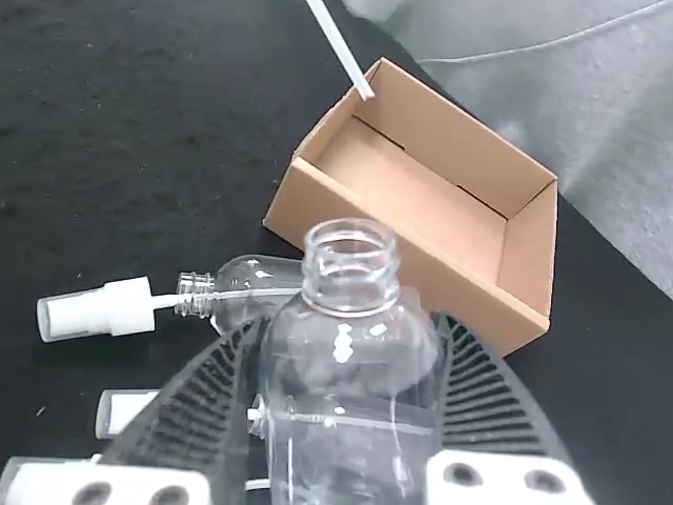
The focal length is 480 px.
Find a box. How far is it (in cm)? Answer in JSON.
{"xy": [421, 201], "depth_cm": 32.8}
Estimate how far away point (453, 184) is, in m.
0.356
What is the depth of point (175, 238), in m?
0.235
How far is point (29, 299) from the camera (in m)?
0.193
